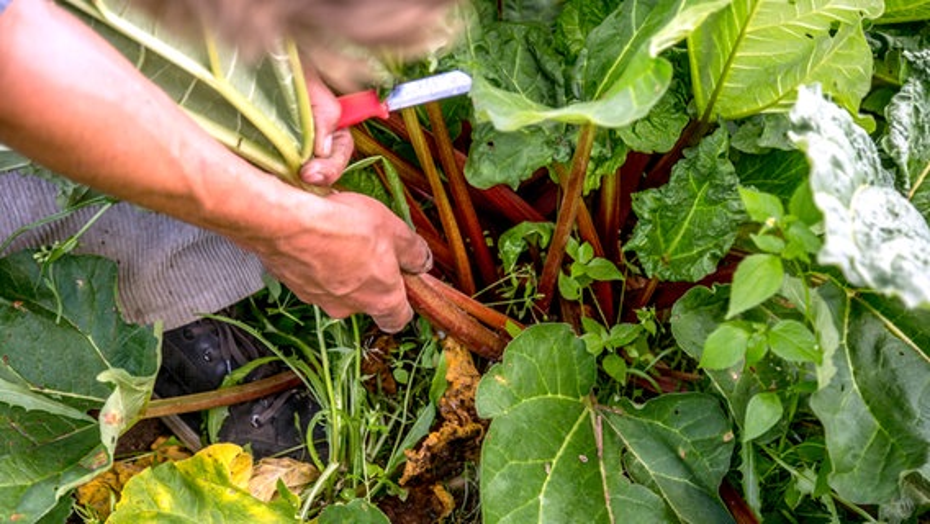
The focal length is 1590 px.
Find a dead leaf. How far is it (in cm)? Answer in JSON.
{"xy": [452, 426], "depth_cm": 150.8}
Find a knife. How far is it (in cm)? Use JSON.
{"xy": [401, 97], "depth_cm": 126.9}
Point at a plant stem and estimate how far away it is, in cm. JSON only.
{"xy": [460, 195], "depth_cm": 151.6}
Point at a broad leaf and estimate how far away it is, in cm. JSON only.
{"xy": [875, 408], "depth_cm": 124.3}
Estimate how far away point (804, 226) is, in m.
1.141
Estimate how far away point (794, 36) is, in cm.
132.0
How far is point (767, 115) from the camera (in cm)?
138.0
